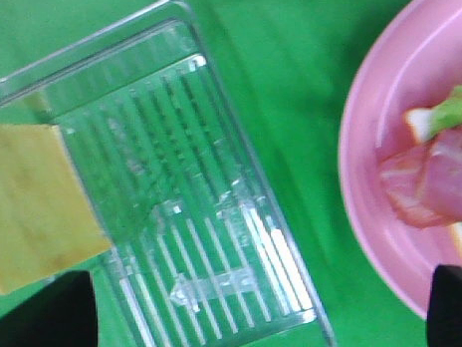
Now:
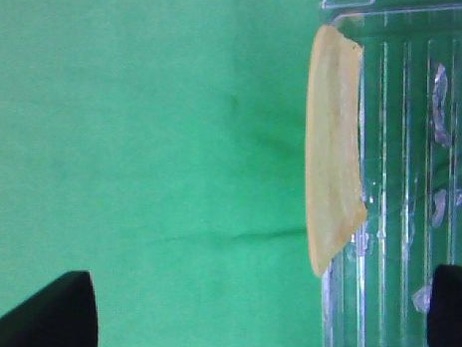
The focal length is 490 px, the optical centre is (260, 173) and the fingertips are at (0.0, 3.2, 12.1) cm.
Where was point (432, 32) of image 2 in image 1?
[99, 98]
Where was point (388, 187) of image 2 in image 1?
[122, 218]
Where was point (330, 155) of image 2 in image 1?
[17, 210]
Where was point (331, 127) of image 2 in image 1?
[11, 190]
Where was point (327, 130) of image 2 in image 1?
[1, 194]
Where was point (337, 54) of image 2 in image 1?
[2, 138]
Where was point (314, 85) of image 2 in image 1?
out of view
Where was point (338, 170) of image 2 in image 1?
[41, 218]
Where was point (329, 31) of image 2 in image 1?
out of view
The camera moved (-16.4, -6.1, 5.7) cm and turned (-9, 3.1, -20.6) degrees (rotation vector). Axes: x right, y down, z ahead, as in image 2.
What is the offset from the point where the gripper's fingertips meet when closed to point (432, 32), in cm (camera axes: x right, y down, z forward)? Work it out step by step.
Match in image 1: (99, 98)
Lens distortion: small
Corrected for the turn = (99, 98) rotated by (9, -3.1, 20.6) degrees = (115, -45)
Shift in x = 115 - 432 = -317 px
Pixels from centre = 115 - 260 = -145 px
Depth = (focal length × move right - pixels from centre × move ahead) / shift = (490 × (-16.4) - (-145) × 5.7) / (-317) = (-8036 - (-826.5)) / (-317) = -7209.5 / (-317) = 22.7 cm
Right of the camera = (x - centre x) × depth / focal length = (432 - 260) × 22.7 / 490 = 8.0 cm
Down from the camera = (y - centre y) × depth / focal length = (32 - 173) × 22.7 / 490 = -6.5 cm
From the fingertips = (right, down, depth) - fingertips = (8.0, -6.5, 22.7) - (0.0, 3.2, 12.1) = (8.0, -9.7, 10.6) cm
Is that point where the fingertips would close? no
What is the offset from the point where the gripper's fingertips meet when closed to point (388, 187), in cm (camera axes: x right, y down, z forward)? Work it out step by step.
Match in image 1: (122, 218)
Lens distortion: small
Corrected for the turn = (122, 218) rotated by (9, -3.1, 20.6) degrees = (99, 85)
Shift in x = 99 - 388 = -289 px
Pixels from centre = 99 - 260 = -161 px
Depth = (focal length × move right - pixels from centre × move ahead) / shift = (490 × (-16.4) - (-161) × 5.7) / (-289) = (-8036 - (-917.7)) / (-289) = -7118.3 / (-289) = 24.6 cm
Right of the camera = (x - centre x) × depth / focal length = (388 - 260) × 24.6 / 490 = 6.4 cm
Down from the camera = (y - centre y) × depth / focal length = (187 - 173) × 24.6 / 490 = 0.7 cm
From the fingertips = (right, down, depth) - fingertips = (6.4, 0.7, 24.6) - (0.0, 3.2, 12.1) = (6.4, -2.5, 12.5) cm
Is that point where the fingertips would close? no
